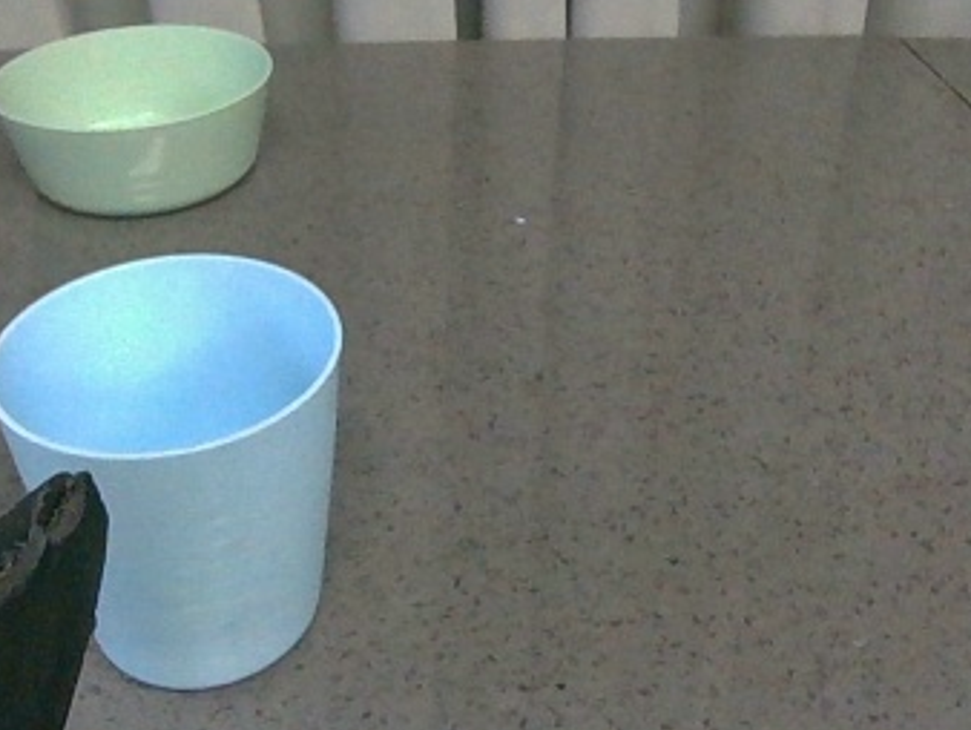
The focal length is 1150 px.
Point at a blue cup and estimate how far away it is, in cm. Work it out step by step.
Pixel: (173, 380)
Edges: (126, 266), (283, 652)
Apparent size = √((283 - 126)² + (652 - 266)²) = 417 px
Real size ≈ 10.1 cm
Depth = focal length × real size / apparent size = 1150 × 10.1 / 417 = 27.9 cm
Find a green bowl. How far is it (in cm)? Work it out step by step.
Pixel: (99, 145)
Edges: (4, 120), (259, 120)
Apparent size = 259 - 4 = 255 px
Real size ≈ 10.1 cm
Depth = focal length × real size / apparent size = 1150 × 10.1 / 255 = 45.5 cm
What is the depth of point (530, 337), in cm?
39.7
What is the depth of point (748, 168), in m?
0.508
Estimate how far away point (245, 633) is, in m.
0.262
